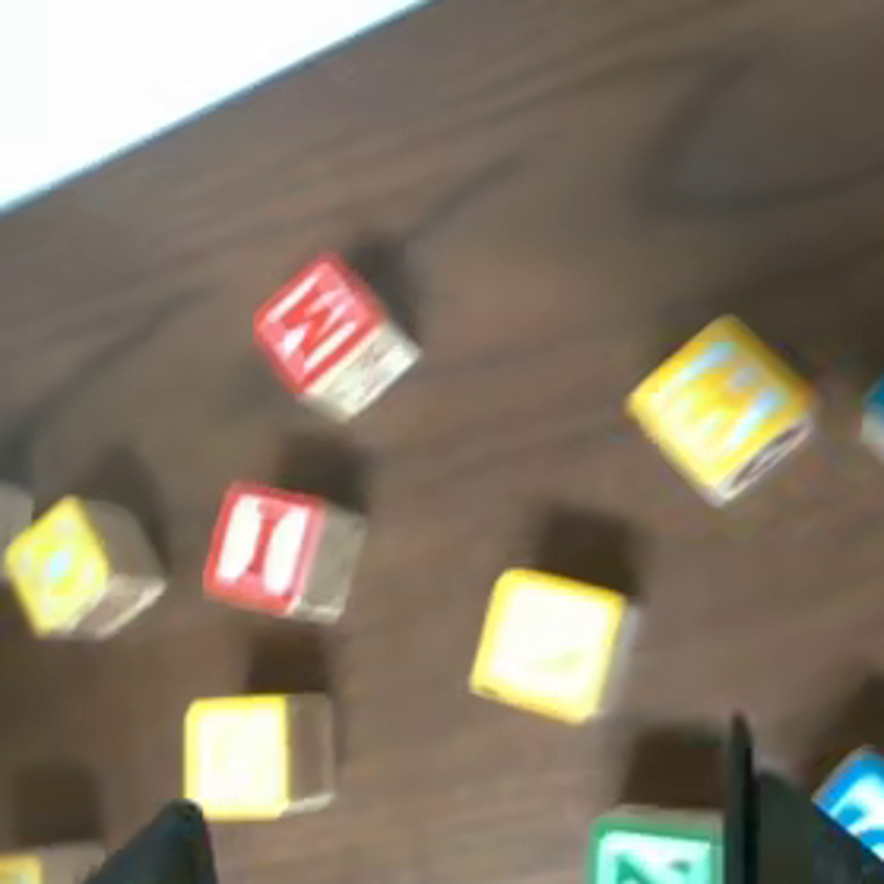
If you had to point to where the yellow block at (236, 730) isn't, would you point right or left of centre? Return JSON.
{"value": "right"}

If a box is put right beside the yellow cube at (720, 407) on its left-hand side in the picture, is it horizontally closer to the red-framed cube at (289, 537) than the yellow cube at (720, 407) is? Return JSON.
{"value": "yes"}

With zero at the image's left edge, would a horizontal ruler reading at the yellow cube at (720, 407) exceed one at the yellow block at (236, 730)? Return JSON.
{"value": "yes"}

